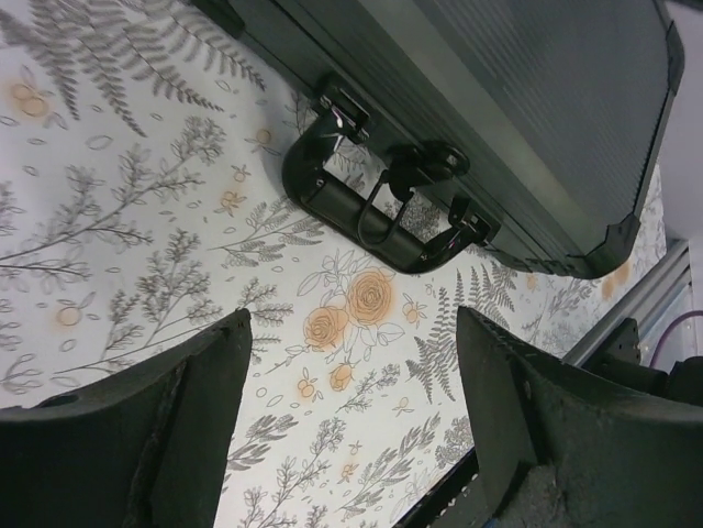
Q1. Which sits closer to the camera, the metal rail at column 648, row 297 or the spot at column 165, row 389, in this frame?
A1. The spot at column 165, row 389.

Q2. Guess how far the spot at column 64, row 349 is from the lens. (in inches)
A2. Approximately 7.8 in.

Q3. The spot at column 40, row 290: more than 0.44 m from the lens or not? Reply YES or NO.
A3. NO.

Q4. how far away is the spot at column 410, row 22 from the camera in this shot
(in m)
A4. Approximately 0.181 m.

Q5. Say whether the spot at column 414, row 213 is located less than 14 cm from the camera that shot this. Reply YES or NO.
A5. NO.

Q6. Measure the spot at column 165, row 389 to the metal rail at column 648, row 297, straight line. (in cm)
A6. Approximately 65.5 cm.

